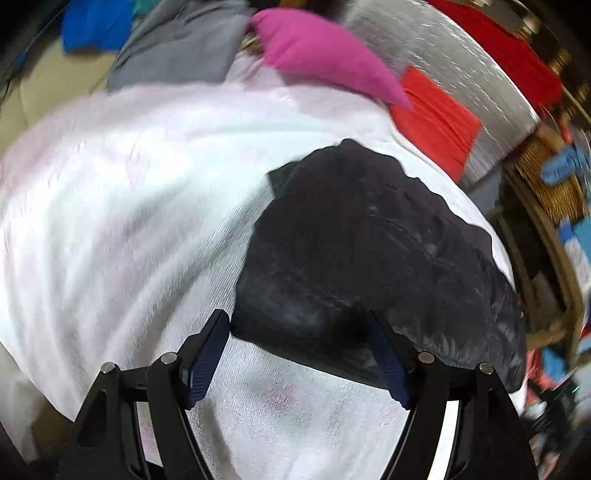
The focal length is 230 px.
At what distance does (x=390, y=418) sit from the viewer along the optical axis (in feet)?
0.46

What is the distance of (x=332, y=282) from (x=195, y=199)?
0.14m

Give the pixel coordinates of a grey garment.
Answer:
(177, 48)

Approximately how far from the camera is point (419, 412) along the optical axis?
0.05 meters

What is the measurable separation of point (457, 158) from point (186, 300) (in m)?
0.93

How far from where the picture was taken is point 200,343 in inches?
3.16

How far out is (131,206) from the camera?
15.3 cm

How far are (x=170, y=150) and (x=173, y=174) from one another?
42 millimetres

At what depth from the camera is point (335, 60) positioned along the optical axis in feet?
1.00

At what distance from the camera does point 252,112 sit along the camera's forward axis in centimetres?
29.6

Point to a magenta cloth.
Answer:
[317, 55]

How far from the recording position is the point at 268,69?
15.32 inches

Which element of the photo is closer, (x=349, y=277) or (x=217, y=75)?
(x=349, y=277)

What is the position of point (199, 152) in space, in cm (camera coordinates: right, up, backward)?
(-10.2, 10.7, -20.9)

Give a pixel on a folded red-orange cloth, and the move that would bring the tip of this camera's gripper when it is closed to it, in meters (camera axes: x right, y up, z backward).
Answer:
[431, 118], offset (0.497, 0.524, -0.473)

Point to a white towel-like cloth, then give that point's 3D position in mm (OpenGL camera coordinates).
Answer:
(110, 222), at (-151, 25, -139)

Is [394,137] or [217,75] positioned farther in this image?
[394,137]

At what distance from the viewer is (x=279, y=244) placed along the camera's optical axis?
0.14 metres

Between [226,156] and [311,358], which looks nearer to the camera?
[311,358]

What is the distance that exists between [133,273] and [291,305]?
0.11 metres

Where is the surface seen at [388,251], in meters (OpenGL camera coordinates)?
(0.073, 0.001, -0.167)
